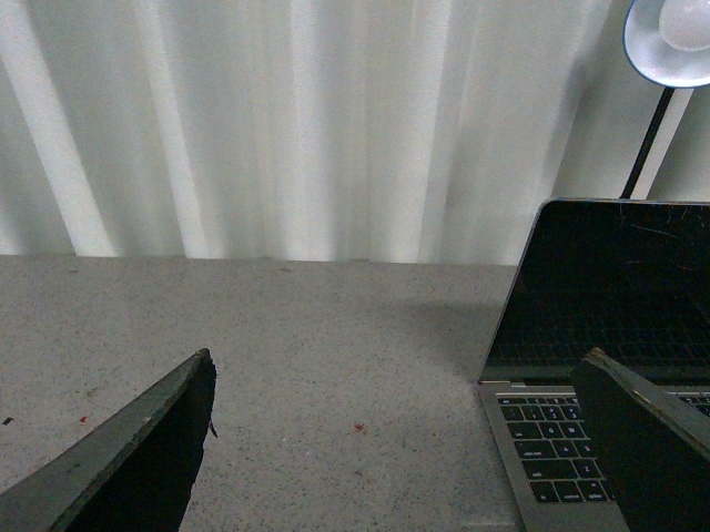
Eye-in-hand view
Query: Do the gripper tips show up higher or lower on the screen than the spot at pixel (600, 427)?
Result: Higher
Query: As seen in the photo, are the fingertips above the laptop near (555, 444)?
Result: Yes
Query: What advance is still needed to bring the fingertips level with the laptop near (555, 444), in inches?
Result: 6.8in
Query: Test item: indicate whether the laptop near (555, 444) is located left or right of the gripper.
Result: Right
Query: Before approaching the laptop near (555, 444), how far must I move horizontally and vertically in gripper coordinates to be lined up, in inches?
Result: 6.4in right, 9.7in down
